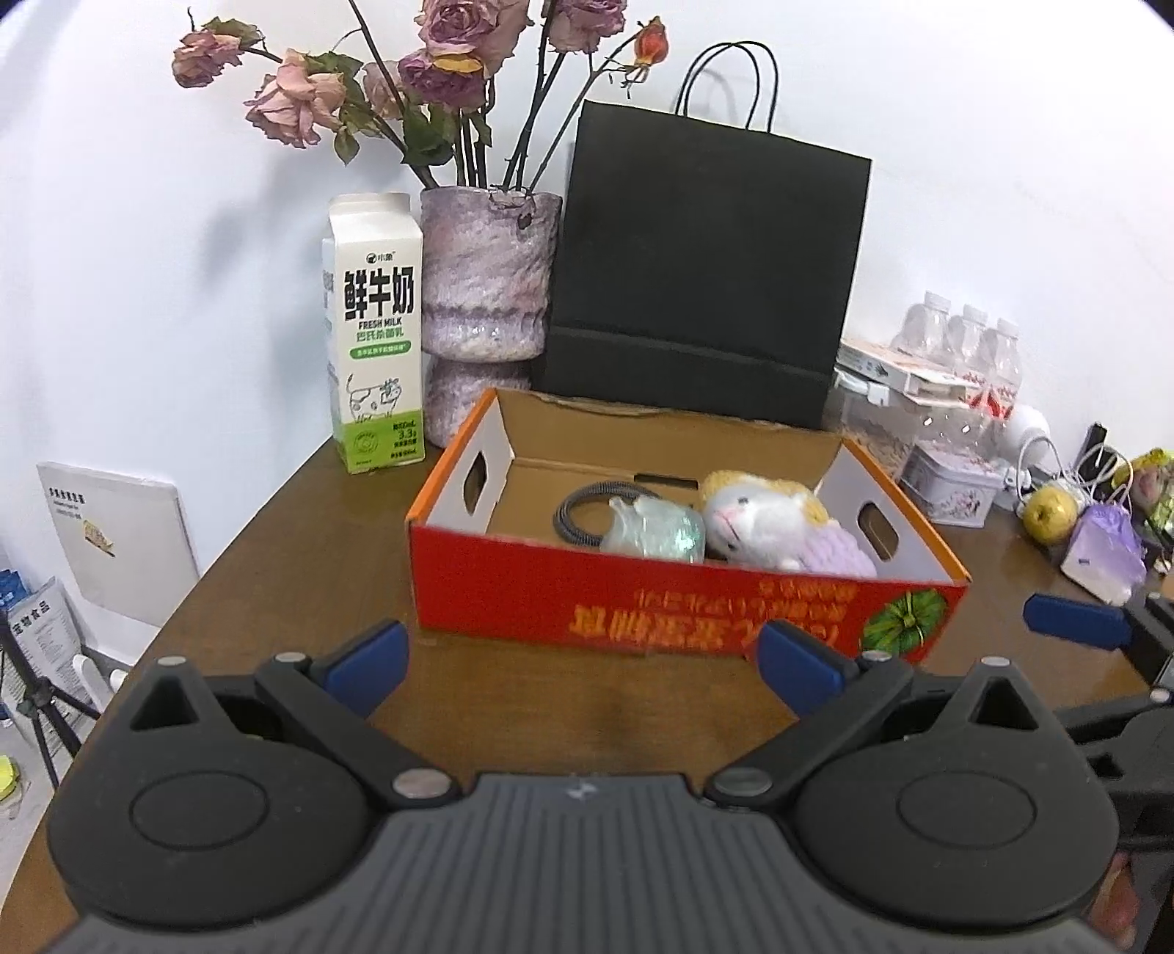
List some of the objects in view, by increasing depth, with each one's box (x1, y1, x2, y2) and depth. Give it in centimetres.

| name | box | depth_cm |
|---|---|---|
| dried pink rose | [244, 49, 345, 148] | 24.9 |
| red cardboard box | [408, 390, 969, 660] | 26.0 |
| dried pink rose | [473, 0, 532, 77] | 26.6 |
| dried pink rose | [398, 49, 486, 109] | 27.0 |
| white plush toy | [701, 471, 877, 578] | 30.1 |
| dried pink rose | [362, 61, 404, 120] | 35.4 |
| milk carton | [323, 193, 425, 473] | 36.2 |
| black coiled hose | [553, 481, 660, 548] | 38.7 |
| stone flower vase | [421, 186, 562, 363] | 39.4 |
| black paper bag | [536, 103, 871, 428] | 41.0 |
| clear plastic bottle | [972, 319, 1022, 458] | 49.2 |
| clear plastic bottle | [892, 291, 951, 360] | 50.2 |
| clear plastic bottle | [936, 305, 990, 456] | 52.2 |

